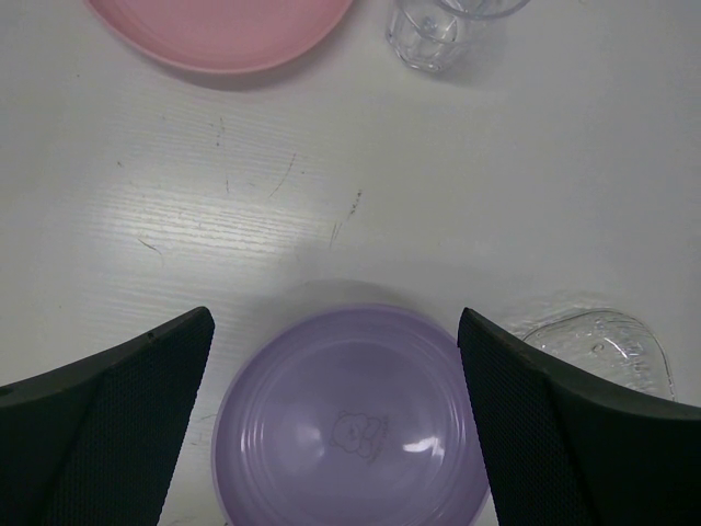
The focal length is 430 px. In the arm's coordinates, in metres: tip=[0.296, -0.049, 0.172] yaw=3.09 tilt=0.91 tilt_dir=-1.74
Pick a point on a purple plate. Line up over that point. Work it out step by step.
Purple plate: pixel (344, 427)
Spot straight below the gripper: (309, 294)
Gap right in the picture ≈ 0.025 m
Gap up in the picture ≈ -0.097 m
Picture right, in the arm's axes = (cos(yaw), sin(yaw)) = (cos(3.09), sin(3.09)) = (-0.999, 0.052)
Picture up, in the arm's axes = (-sin(yaw), cos(yaw)) = (-0.052, -0.999)
Move = gap right * picture right + gap up * picture up = 0.025 * (-0.999, 0.052) + (-0.097) * (-0.052, -0.999) = (-0.020, 0.098) m
New position = tip + move = (0.296, -0.049) + (-0.020, 0.098) = (0.276, 0.049) m
Distance to move = sqrt((-0.020)^2 + 0.098^2) = 0.100 m
Lined up before the move (within 0.02 m)? 0.100 >= 0.02, so no
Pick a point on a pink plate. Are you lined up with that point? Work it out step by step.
Pink plate: pixel (195, 35)
Spot straight below the gripper: (309, 294)
Gap right in the picture ≈ -0.080 m
Gap up in the picture ≈ 0.176 m
Picture right, in the arm's axes = (cos(yaw), sin(yaw)) = (cos(3.09), sin(3.09)) = (-0.999, 0.052)
Picture up, in the arm's axes = (-sin(yaw), cos(yaw)) = (-0.052, -0.999)
Move = gap right * picture right + gap up * picture up = -0.080 * (-0.999, 0.052) + 0.176 * (-0.052, -0.999) = (0.071, -0.180) m
New position = tip + move = (0.296, -0.049) + (0.071, -0.180) = (0.367, -0.229) m
Distance to move = sqrt(0.071^2 + (-0.180)^2) = 0.193 m
Lined up (within 0.02 m)? 0.193 >= 0.02, so no
